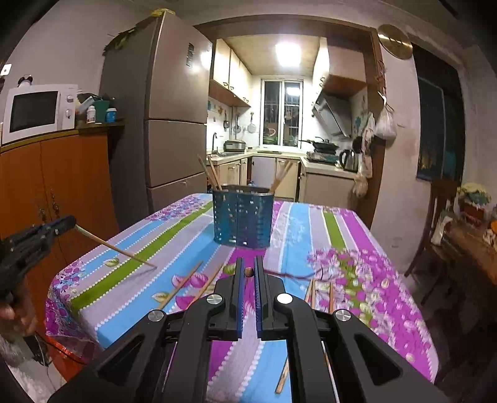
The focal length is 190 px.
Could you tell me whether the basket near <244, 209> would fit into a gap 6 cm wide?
no
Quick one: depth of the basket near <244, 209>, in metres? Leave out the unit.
0.440
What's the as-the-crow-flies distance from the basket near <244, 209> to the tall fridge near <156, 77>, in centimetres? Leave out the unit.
85.0
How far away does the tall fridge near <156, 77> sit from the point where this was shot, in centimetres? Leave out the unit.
70.4
